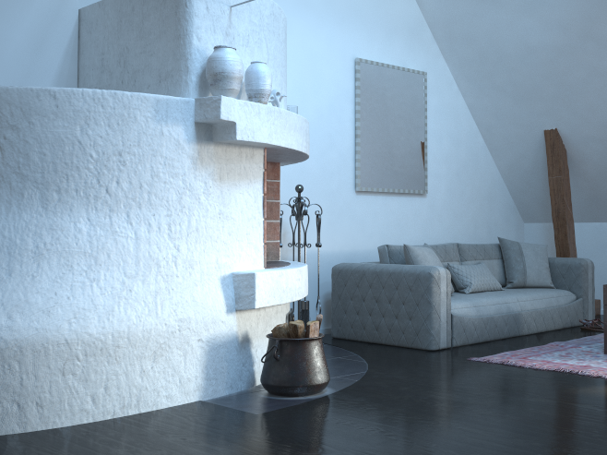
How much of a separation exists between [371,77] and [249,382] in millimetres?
3560

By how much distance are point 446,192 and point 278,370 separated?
4124 millimetres

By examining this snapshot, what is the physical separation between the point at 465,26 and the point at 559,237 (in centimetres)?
228

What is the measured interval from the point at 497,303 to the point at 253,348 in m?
2.62

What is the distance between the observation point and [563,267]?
24.7 ft

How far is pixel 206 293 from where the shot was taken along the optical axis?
442cm

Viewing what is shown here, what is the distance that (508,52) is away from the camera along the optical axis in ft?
24.7

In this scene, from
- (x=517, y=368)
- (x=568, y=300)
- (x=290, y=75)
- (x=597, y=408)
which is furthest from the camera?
(x=568, y=300)

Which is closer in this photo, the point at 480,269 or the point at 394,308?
the point at 394,308

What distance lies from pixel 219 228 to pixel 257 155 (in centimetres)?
53

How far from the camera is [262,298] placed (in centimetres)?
460

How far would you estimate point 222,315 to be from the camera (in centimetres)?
450

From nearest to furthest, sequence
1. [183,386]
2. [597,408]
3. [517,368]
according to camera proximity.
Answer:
1. [597,408]
2. [183,386]
3. [517,368]

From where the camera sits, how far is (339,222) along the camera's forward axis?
7.10m

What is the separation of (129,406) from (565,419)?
2.07 metres

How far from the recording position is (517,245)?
7515mm

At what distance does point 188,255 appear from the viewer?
172 inches

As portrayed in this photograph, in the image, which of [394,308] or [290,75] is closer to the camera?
[394,308]

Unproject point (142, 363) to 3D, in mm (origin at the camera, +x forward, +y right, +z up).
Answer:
(4093, -781, -659)

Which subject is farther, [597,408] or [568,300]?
[568,300]

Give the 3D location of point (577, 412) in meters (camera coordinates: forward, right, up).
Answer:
(3.94, 1.33, -0.90)

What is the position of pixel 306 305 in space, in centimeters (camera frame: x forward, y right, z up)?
(619, 3, -59)

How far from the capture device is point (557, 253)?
805cm
